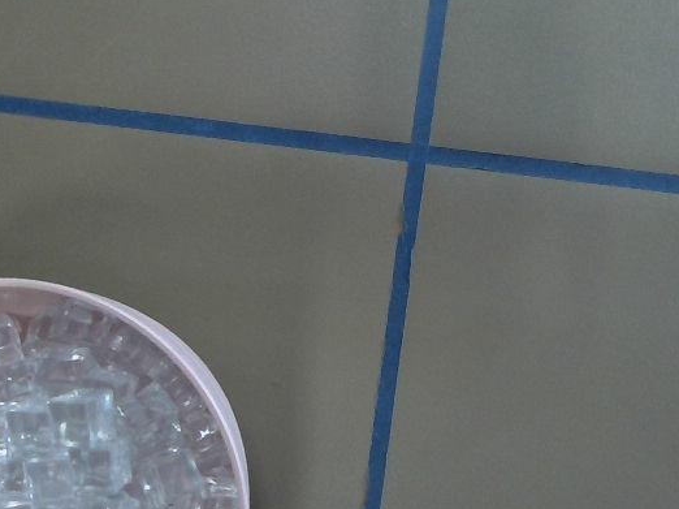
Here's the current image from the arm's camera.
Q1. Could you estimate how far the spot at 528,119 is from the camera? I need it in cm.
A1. around 33.1 cm

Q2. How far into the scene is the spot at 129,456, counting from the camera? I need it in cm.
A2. around 29.1 cm

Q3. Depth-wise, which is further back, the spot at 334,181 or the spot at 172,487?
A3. the spot at 334,181

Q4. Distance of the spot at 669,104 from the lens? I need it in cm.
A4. around 32.6 cm

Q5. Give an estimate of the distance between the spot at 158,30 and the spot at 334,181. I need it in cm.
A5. around 13.2 cm

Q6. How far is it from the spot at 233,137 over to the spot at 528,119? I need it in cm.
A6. around 16.5 cm

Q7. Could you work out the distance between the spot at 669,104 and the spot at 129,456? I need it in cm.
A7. around 33.5 cm

